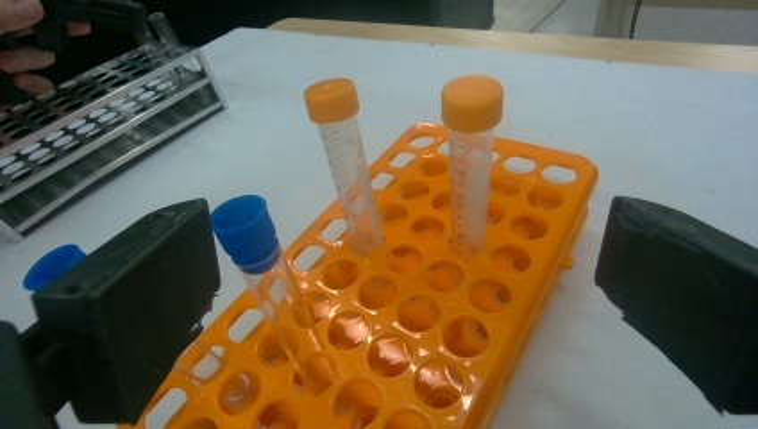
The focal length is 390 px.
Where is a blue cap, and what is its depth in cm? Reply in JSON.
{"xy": [240, 218], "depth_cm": 10.9}
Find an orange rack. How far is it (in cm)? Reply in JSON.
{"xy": [428, 313], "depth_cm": 17.3}
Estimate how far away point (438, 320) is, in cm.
16.3
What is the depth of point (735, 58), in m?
0.380
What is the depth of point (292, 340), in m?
0.140
